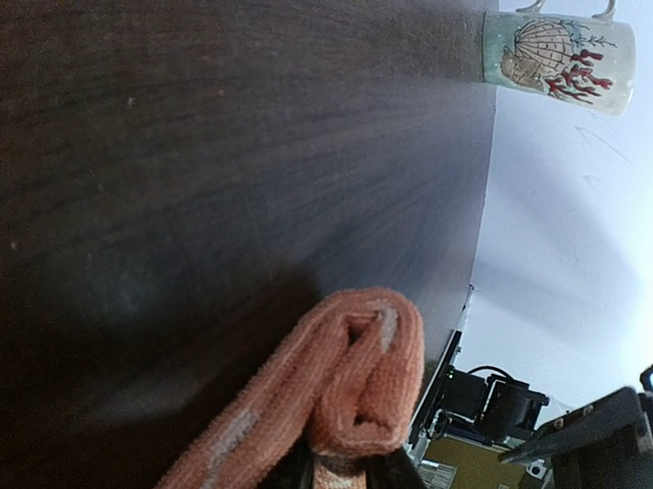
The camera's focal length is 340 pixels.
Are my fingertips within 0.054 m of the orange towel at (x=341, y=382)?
Yes.
